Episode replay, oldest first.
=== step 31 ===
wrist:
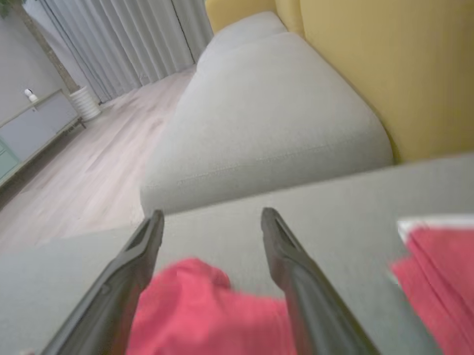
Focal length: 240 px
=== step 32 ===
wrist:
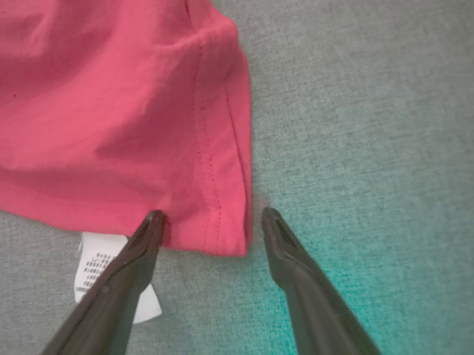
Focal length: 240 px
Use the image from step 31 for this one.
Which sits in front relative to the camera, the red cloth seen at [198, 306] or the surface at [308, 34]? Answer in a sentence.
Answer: Of the red cloth seen at [198, 306] and the surface at [308, 34], the one in front from the camera's view is the red cloth seen at [198, 306].
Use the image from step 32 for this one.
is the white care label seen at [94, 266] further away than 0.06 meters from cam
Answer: Yes.
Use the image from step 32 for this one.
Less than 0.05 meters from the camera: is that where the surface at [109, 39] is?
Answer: No.
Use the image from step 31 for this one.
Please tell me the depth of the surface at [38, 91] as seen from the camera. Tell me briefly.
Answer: The surface at [38, 91] is at a depth of 2.60 meters.
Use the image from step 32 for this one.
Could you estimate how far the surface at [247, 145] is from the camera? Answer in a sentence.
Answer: The distance between the lens and the surface at [247, 145] is 0.11 meters.
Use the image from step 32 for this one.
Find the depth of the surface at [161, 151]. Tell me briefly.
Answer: The depth of the surface at [161, 151] is 0.10 meters.
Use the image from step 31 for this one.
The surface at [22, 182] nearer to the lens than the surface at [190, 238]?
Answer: No.
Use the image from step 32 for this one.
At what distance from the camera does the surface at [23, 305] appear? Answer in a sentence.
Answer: The estimated depth of the surface at [23, 305] from the camera is 0.10 meters.
